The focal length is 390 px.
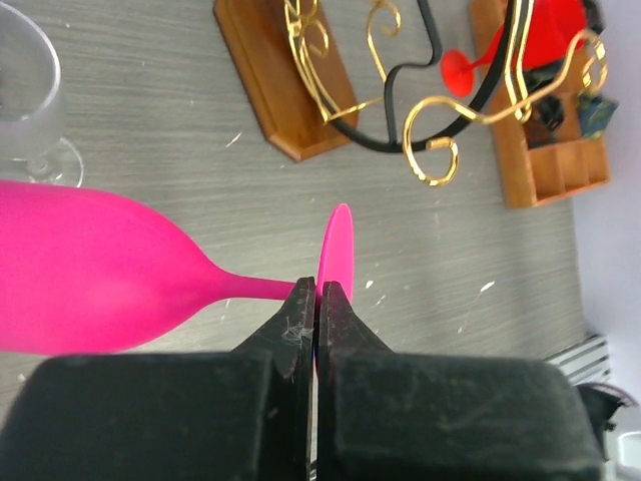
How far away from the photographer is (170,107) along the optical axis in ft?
1.29

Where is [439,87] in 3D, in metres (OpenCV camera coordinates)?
(0.179, -0.234, 0.591)

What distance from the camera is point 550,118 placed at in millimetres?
629

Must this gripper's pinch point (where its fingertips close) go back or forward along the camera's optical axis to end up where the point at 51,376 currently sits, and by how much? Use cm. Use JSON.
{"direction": "back", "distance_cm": 11.7}

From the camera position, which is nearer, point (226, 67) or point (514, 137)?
point (226, 67)

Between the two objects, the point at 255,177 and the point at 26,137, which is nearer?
the point at 26,137

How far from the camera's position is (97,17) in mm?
364

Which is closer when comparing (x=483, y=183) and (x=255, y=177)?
(x=255, y=177)

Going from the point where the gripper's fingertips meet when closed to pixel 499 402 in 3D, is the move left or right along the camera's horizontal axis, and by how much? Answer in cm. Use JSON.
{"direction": "right", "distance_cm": 1.7}

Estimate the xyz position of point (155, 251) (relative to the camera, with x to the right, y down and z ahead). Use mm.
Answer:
(-69, 4, 162)

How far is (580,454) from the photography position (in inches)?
1.16

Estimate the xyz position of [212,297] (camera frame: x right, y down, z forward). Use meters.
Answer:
(-0.046, 0.023, 0.167)

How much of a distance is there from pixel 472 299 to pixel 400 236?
0.17m

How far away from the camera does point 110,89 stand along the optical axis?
1.204ft

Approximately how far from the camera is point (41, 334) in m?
0.15

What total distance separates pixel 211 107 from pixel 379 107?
23.0 cm

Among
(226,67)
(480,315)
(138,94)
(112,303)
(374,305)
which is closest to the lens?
(112,303)

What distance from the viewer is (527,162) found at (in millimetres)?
616

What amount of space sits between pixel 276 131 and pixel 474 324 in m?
0.41

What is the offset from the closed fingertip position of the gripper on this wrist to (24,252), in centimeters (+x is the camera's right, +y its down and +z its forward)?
(-11.2, -1.3, 0.1)

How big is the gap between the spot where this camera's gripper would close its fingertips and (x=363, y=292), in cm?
36.1

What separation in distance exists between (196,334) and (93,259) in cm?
26.0

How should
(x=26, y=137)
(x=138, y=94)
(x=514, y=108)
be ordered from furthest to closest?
(x=138, y=94)
(x=26, y=137)
(x=514, y=108)

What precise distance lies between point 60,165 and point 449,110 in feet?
1.70

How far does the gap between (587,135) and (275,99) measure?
0.60m

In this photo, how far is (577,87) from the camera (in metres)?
0.74

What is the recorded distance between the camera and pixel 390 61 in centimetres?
54.4
